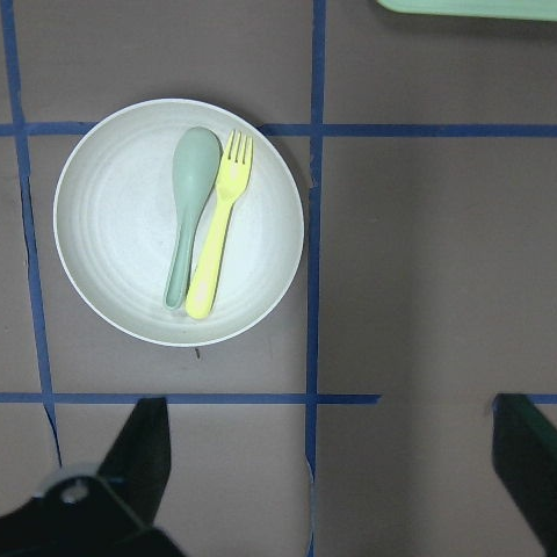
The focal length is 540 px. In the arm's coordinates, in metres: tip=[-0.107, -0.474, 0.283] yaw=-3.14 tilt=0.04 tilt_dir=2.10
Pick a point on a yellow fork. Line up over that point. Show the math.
Yellow fork: pixel (215, 226)
Where the gripper would land: (305, 239)
Gap right in the image ≈ -0.073 m
Gap up in the image ≈ 0.012 m
Image right, in the arm's axes = (cos(yaw), sin(yaw)) = (cos(-3.14), sin(-3.14)) = (-1.000, -0.002)
Image up, in the arm's axes = (-sin(yaw), cos(yaw)) = (0.002, -1.000)
Move = gap right × image right + gap up × image up = -0.073 × (-1.000, -0.002) + 0.012 × (0.002, -1.000) = (0.073, -0.012) m
Goal = tip + move = (-0.107, -0.474) + (0.073, -0.012) = (-0.034, -0.486) m
Length of the move = √(0.073² + (-0.012)²) = 0.074 m
Lined up before the move (within 0.02 m)? 0.074 ≥ 0.02, so no
